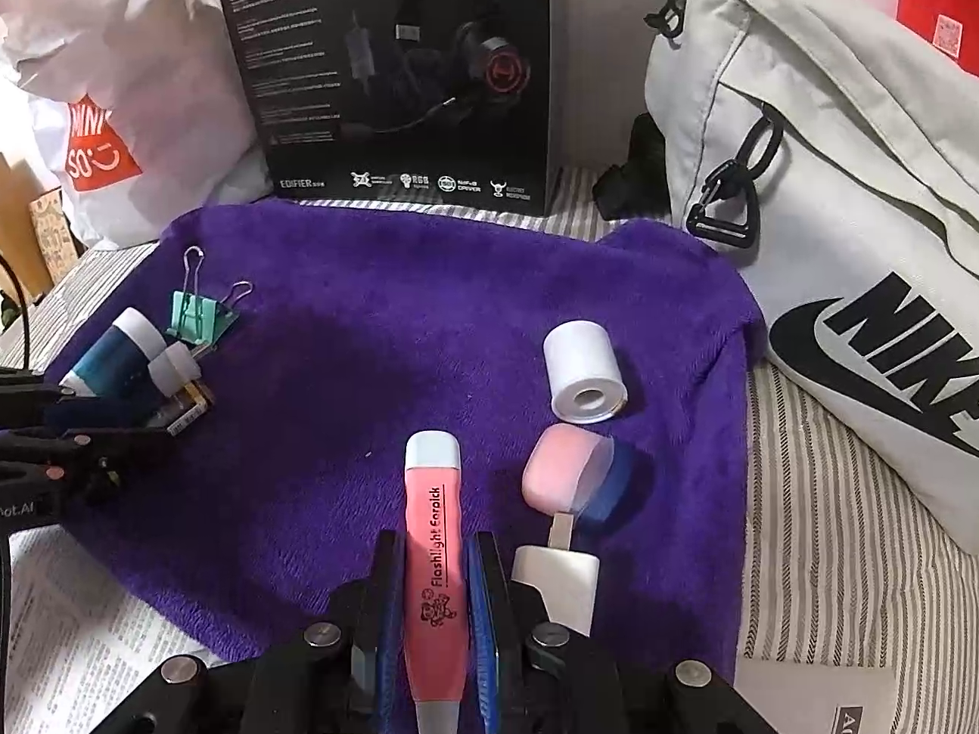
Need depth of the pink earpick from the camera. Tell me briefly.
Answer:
Seen from the camera, the pink earpick lies at a depth of 11.2 centimeters.
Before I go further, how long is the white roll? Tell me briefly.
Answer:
The physical length of the white roll comes to roughly 4.2 centimeters.
